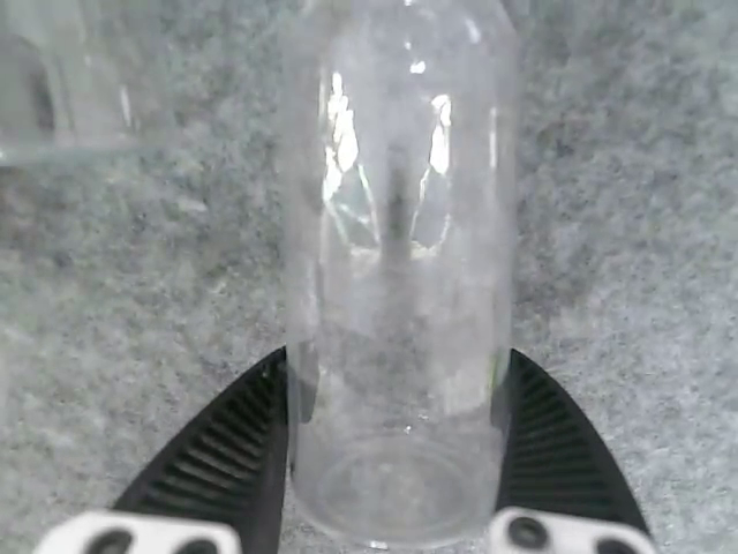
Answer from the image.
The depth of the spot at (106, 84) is 11.2 centimetres.
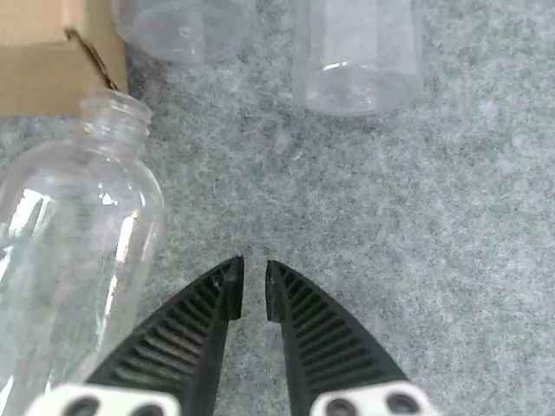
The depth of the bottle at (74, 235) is 10.1 centimetres.
